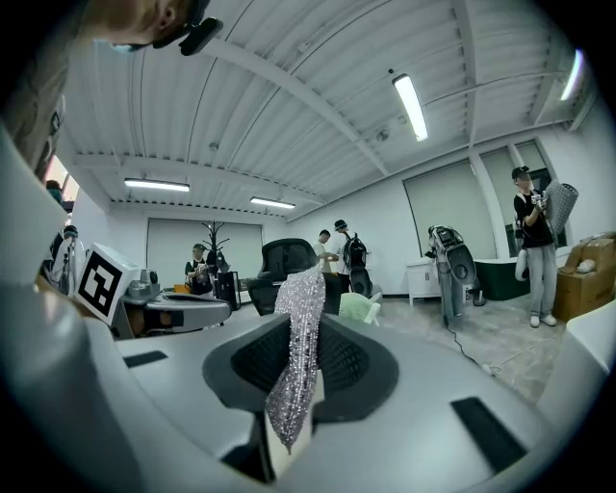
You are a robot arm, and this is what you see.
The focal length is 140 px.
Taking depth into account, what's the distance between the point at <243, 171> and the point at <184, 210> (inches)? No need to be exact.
Looks like 89 in.
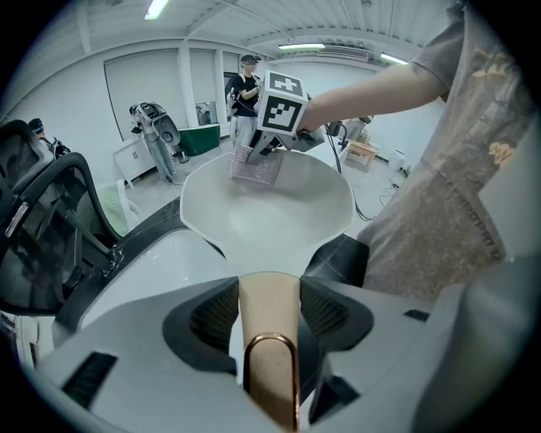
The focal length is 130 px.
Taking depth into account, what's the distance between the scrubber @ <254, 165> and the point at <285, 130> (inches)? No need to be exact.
Looks like 5 in.
